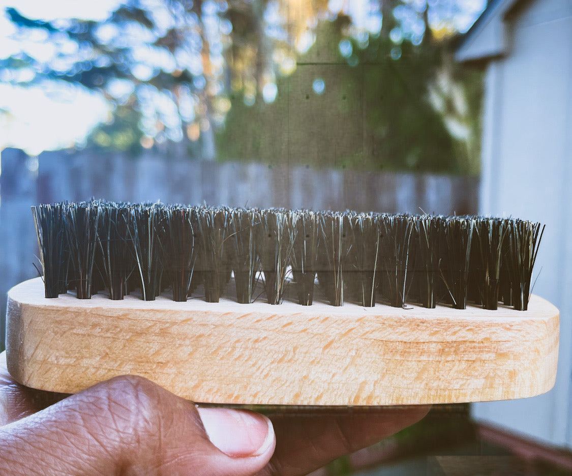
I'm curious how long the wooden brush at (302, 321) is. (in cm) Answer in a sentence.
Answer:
It measures roughly 11.6cm.
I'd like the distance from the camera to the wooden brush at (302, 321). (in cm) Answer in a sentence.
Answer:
The wooden brush at (302, 321) sits about 8.5cm away.
